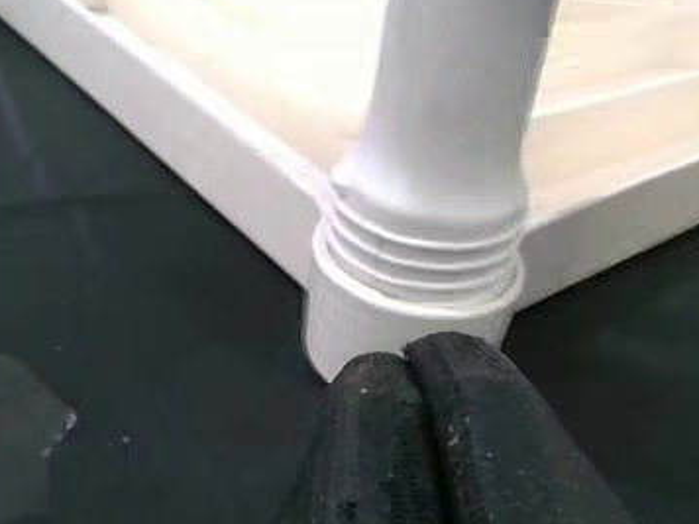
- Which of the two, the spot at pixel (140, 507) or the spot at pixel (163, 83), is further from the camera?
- The spot at pixel (163, 83) is deeper.
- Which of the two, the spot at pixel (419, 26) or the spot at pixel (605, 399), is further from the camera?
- The spot at pixel (605, 399) is deeper.
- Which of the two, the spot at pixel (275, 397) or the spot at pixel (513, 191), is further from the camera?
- The spot at pixel (275, 397) is deeper.
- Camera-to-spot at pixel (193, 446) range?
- That's 169 mm.
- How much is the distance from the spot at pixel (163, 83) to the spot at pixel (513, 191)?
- Straight line: 124 mm.
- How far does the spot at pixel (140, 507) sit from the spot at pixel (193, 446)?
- It's about 18 mm.
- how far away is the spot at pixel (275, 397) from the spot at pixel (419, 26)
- My estimate is 90 mm.
